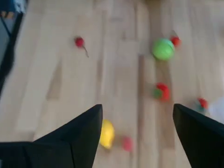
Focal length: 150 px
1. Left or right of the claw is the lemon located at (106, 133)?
My answer: left.
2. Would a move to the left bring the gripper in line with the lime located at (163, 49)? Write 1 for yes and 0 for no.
0
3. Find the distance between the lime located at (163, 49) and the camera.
The camera is 36.3 centimeters from the lime located at (163, 49).
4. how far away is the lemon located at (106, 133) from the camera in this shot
It's roughly 29.5 centimeters from the lens.
